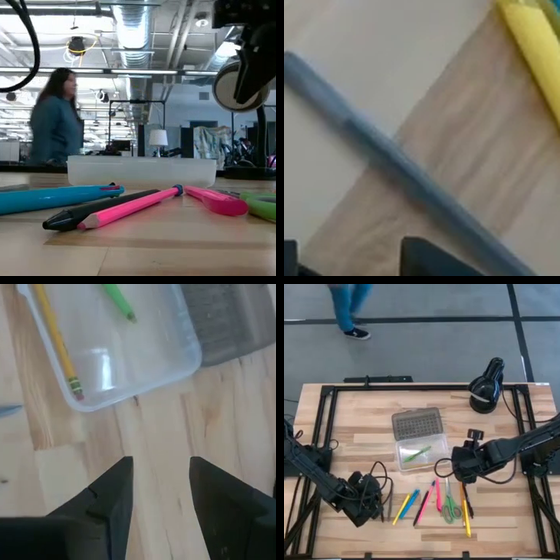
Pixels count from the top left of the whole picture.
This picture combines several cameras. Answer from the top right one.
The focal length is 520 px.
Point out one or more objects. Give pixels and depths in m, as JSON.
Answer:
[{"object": "grey pen", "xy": [417, 192], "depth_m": 0.162}]

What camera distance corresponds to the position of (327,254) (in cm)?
14.7

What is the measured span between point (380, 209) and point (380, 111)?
3.1cm

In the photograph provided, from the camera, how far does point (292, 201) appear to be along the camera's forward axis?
0.147 meters

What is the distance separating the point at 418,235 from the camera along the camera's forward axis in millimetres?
159

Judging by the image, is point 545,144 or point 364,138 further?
point 545,144

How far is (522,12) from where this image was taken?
18.4 cm

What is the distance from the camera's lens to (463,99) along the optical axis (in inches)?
6.99

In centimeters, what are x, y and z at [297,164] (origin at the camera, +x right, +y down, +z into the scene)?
(-3.7, 0.8, 15.1)

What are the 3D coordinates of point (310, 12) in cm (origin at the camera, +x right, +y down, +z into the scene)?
(-3.6, -4.1, 16.6)

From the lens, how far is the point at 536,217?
0.576ft

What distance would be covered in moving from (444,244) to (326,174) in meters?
0.042

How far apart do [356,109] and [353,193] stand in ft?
0.088

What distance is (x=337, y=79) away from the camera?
0.535 ft

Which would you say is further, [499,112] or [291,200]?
[499,112]

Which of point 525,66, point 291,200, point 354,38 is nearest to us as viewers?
point 291,200

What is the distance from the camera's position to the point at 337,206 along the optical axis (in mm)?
152

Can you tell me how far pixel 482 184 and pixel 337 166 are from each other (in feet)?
0.155
